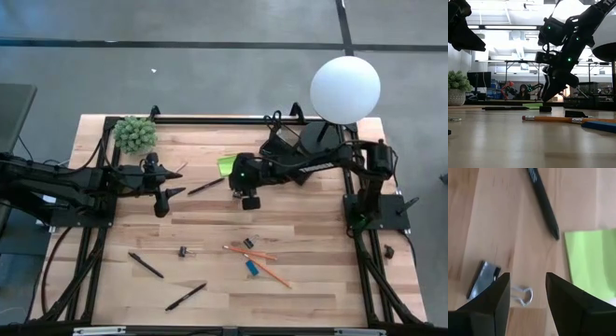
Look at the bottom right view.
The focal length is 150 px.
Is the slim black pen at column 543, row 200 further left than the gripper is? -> no
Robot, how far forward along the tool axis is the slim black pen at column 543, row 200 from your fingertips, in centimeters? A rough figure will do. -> 6
